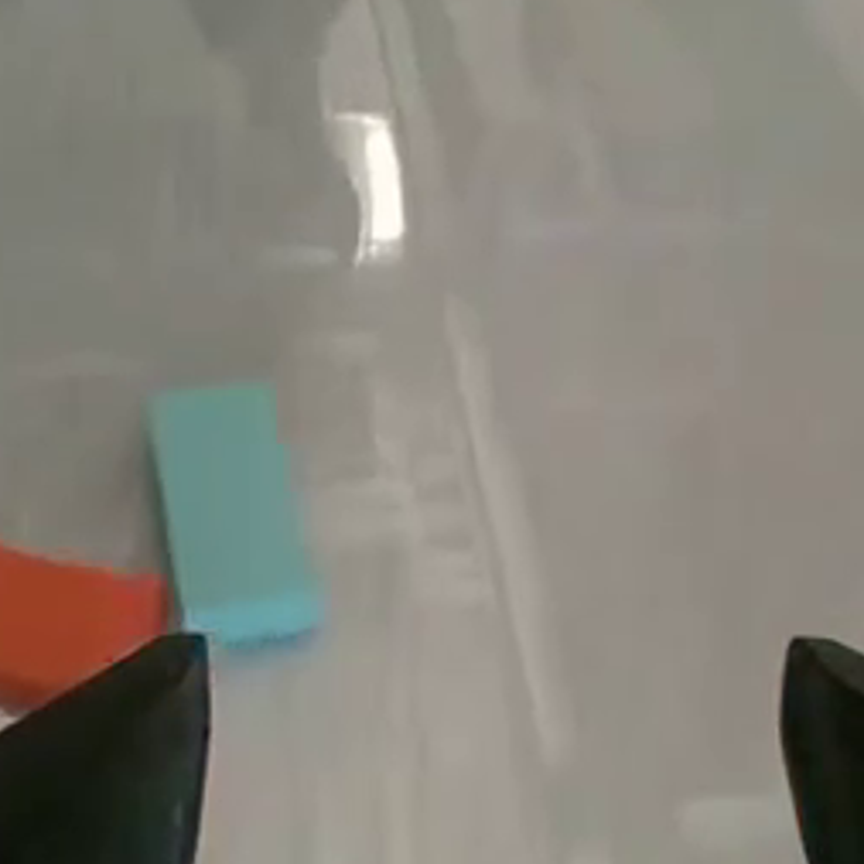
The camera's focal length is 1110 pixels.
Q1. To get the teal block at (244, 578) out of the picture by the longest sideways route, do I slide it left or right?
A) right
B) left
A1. A)

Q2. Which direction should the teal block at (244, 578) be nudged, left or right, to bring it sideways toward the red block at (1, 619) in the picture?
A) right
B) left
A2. B)

